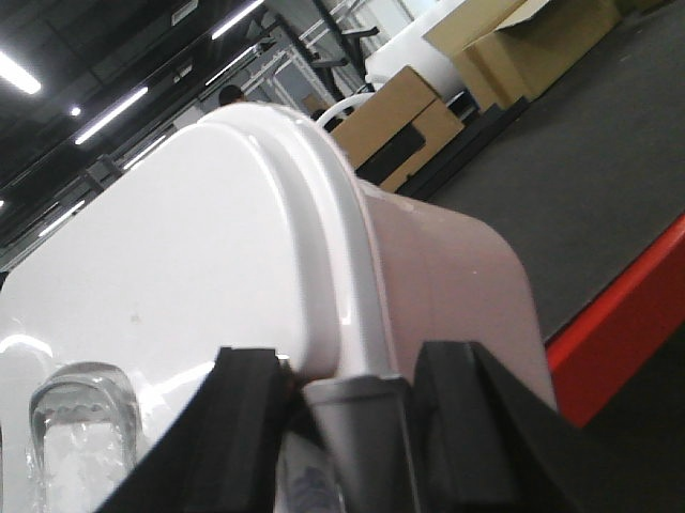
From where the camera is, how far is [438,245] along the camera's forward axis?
156 millimetres

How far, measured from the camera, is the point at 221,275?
138 mm

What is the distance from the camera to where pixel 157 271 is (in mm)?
150

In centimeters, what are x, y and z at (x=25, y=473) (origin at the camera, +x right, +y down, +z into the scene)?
(-10.3, 7.7, 17.4)

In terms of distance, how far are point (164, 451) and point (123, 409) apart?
0.07m

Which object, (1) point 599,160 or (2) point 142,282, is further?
(1) point 599,160

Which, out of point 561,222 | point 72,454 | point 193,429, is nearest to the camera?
point 193,429

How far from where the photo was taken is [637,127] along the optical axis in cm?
88.6

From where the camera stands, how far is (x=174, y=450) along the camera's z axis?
0.260 ft

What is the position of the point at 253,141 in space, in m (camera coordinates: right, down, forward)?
(-0.023, -0.026, 0.141)

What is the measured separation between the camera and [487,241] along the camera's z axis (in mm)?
187

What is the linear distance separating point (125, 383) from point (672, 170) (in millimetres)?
754

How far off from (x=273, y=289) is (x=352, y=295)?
19 mm

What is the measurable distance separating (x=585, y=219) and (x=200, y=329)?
28.53 inches

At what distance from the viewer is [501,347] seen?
160 mm

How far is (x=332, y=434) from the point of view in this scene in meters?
0.10

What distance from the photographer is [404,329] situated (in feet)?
0.42

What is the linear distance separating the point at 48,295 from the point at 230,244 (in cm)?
8.0

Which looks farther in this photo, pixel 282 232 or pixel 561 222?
pixel 561 222

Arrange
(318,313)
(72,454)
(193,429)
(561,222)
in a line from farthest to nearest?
(561,222) → (72,454) → (318,313) → (193,429)

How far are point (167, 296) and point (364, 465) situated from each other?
0.08 m

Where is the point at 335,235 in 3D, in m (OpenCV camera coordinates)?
(-0.001, -0.001, 0.127)

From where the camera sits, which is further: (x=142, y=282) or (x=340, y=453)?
(x=142, y=282)
